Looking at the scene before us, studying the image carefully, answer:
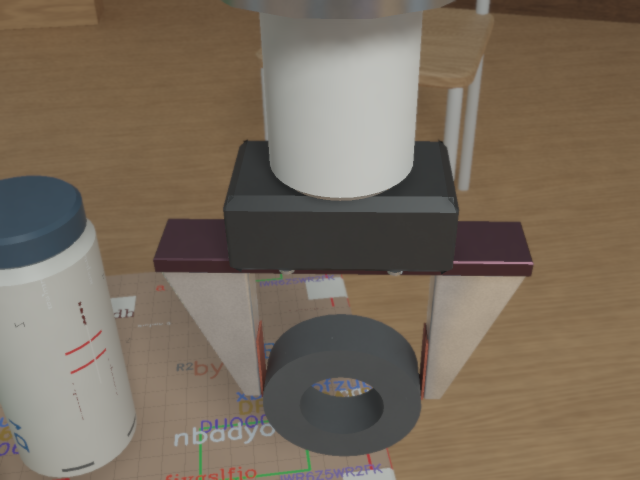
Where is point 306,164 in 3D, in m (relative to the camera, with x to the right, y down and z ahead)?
(-0.004, -0.021, 0.203)

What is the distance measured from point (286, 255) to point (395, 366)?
0.226 ft

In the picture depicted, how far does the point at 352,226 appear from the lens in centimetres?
21.5

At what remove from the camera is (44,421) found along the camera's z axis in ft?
1.117

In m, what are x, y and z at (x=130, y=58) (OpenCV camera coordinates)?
(-0.719, -0.689, 2.780)

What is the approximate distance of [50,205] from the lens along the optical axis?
0.310 meters

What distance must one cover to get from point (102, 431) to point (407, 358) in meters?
0.170

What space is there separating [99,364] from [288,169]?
0.591 ft

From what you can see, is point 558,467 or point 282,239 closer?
point 282,239

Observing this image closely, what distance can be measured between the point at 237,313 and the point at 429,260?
7.3 cm

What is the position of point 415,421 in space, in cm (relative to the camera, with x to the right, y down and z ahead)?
(3.7, 7.0, 28.1)

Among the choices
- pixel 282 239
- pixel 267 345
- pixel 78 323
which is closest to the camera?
pixel 282 239

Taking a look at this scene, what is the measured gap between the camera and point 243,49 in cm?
284.4

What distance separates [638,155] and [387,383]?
2.015m

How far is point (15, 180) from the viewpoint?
1.078 feet

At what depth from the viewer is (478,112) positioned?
2.321 metres

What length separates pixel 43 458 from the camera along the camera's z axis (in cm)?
35.6

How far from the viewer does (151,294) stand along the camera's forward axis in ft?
1.619

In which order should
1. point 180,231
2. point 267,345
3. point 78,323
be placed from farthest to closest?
point 267,345 → point 78,323 → point 180,231

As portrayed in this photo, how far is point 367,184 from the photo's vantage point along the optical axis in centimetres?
20.5

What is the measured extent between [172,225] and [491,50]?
2.731 meters

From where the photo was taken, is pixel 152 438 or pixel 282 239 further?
pixel 152 438

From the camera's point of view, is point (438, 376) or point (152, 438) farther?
point (152, 438)
